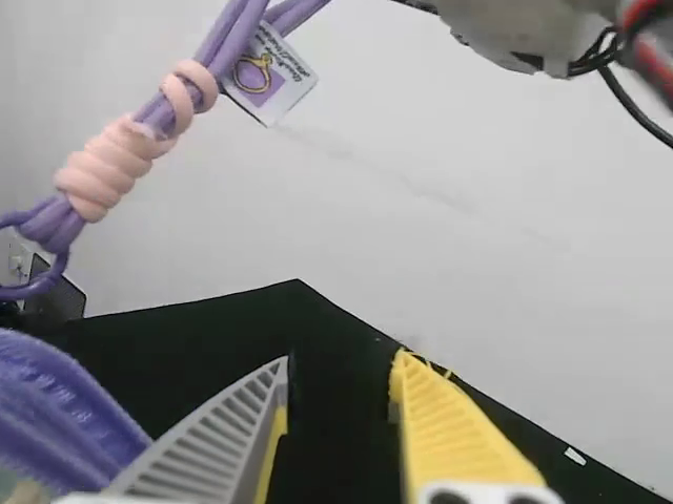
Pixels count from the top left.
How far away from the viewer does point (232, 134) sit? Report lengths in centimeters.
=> The depth is 87.0 cm.
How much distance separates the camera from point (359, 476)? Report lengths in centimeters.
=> Estimated at 41.7 cm.
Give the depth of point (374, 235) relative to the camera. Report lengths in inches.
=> Around 27.6 in.
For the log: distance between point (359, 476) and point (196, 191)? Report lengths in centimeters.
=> About 67.4 cm apart.
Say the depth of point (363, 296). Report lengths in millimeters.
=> Looks like 721 mm.
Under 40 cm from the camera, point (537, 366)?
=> no
